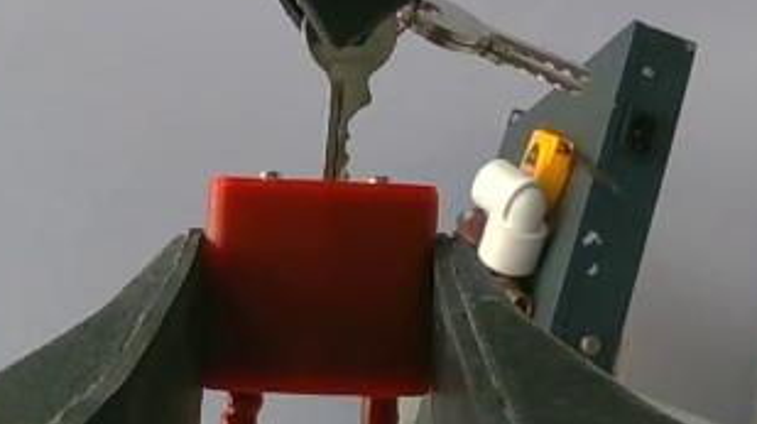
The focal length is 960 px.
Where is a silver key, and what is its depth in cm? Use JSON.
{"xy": [349, 67], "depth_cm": 14.4}
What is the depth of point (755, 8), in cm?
101.1
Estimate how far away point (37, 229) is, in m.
0.76
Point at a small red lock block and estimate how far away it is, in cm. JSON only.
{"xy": [317, 265], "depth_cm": 13.6}
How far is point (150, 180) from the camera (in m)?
0.79
